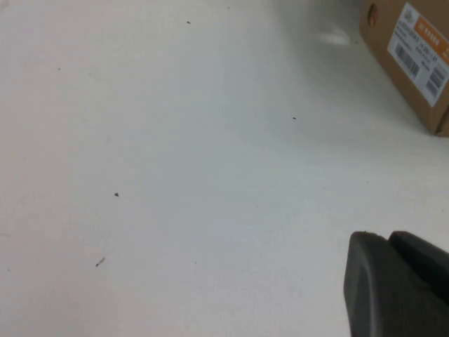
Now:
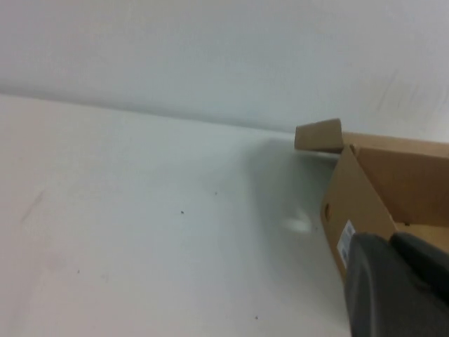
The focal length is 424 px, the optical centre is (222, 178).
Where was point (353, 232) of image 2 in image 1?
[416, 14]
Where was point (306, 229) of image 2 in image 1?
[344, 42]
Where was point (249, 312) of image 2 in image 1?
[284, 110]
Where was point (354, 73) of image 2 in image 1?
out of view
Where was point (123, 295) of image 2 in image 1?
[121, 90]
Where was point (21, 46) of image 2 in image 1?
out of view
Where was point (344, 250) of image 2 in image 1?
[399, 47]
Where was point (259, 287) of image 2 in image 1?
[294, 89]
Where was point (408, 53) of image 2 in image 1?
out of view
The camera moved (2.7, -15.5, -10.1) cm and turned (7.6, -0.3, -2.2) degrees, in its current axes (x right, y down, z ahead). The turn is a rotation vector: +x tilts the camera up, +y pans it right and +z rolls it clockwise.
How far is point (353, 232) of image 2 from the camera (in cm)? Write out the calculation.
In image 1: (416, 14)
Lens distortion: small
With the camera's turn undone = (416, 14) rotated by (-7.6, 0.3, 2.2) degrees = (416, 83)
Parallax in y = 83 - 232 = -149 px
Pixels from centre = 83 - 178 = -95 px
Depth = (focal length × move down - pixels from centre × move ahead) / parallax = (424 × (-15.5) - (-95) × (-10.1)) / (-149) = (-6572 - 959.5) / (-149) = -7531.5 / (-149) = 50.5 cm
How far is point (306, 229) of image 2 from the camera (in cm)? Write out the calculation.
In image 1: (344, 42)
Lens distortion: small
With the camera's turn undone = (344, 42) rotated by (-7.6, 0.3, 2.2) degrees = (346, 106)
Parallax in y = 106 - 229 = -123 px
Pixels from centre = 106 - 178 = -72 px
Depth = (focal length × move down - pixels from centre × move ahead) / parallax = (424 × (-15.5) - (-72) × (-10.1)) / (-123) = (-6572 - 727.2) / (-123) = -7299.2 / (-123) = 59.3 cm
